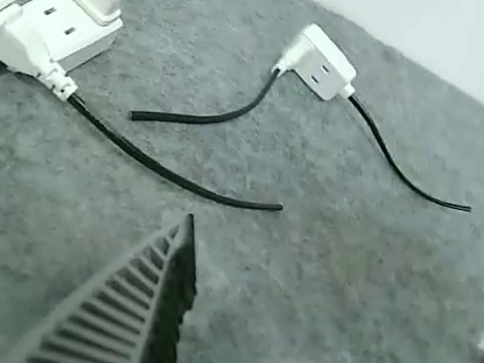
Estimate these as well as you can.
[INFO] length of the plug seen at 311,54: 2 in
